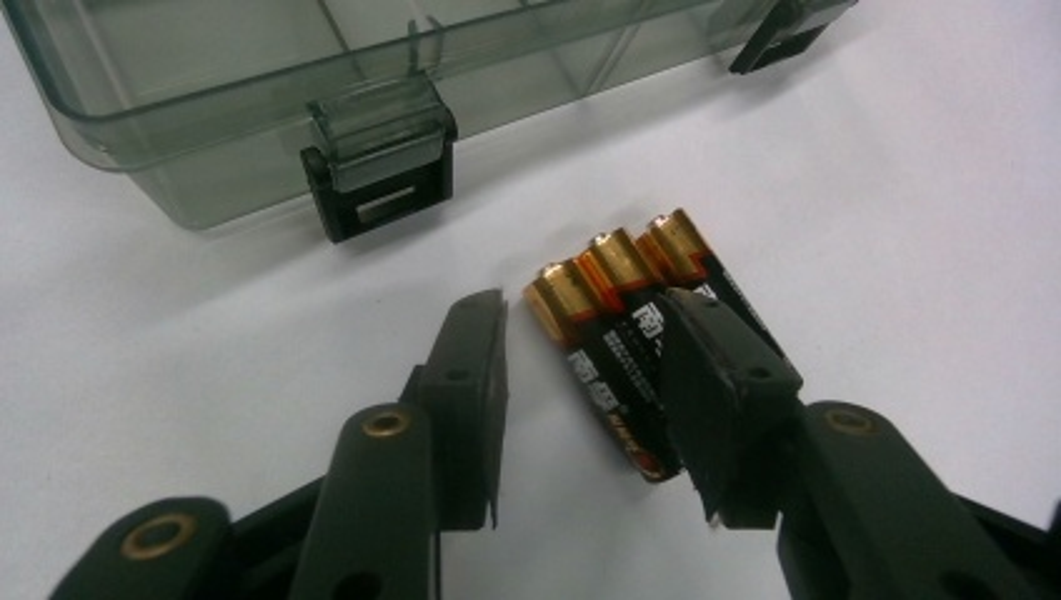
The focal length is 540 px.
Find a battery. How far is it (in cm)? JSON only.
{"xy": [569, 308], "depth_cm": 11.4}
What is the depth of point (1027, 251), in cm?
17.6
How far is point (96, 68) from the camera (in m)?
0.108
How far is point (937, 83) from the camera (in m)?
0.184
